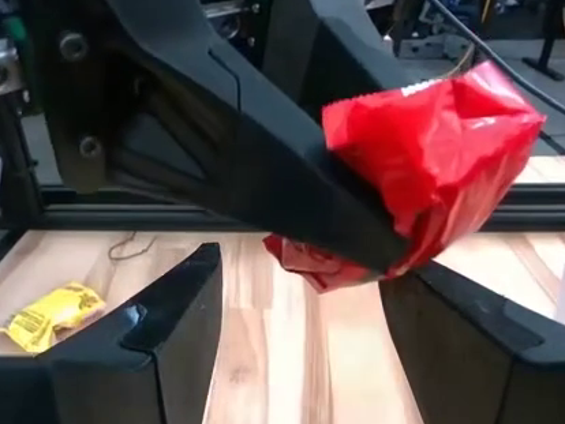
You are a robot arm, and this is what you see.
Input: Which direction, left or right, aligns the end effector with the yellow packet near (71, 304)?
Output: left
Input: Advance the TCP 50 centimetres along its approach direction: would it remain short of the yellow packet near (71, 304)?
Output: no
Input: Given the wrist camera frame, should the end effector be moved up or down to point directly at the yellow packet near (71, 304)?
Output: down
